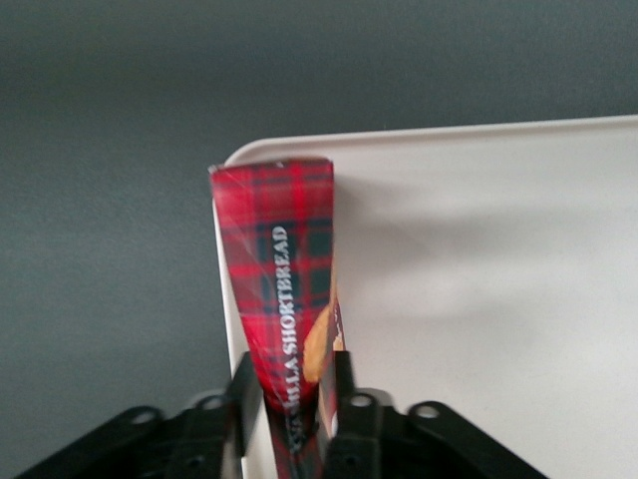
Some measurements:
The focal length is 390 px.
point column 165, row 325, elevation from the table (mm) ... 0
